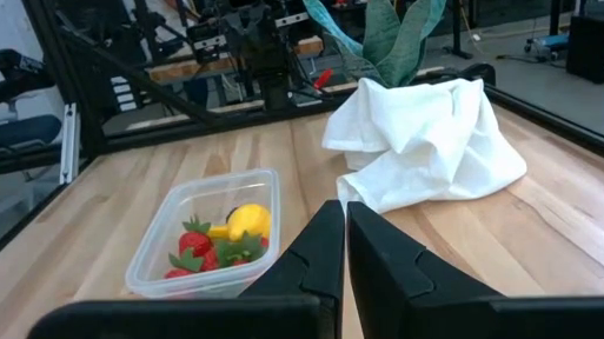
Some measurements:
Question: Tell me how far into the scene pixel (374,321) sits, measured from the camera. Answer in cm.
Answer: Approx. 8.0 centimeters.

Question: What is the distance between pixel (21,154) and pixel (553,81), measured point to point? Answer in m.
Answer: Approx. 3.404 meters.

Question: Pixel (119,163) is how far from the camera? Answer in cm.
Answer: Approx. 67.8 centimeters.

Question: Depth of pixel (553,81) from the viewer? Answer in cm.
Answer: Approx. 291.9 centimeters.

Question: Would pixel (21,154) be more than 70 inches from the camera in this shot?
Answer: No.

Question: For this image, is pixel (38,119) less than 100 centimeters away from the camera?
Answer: No.

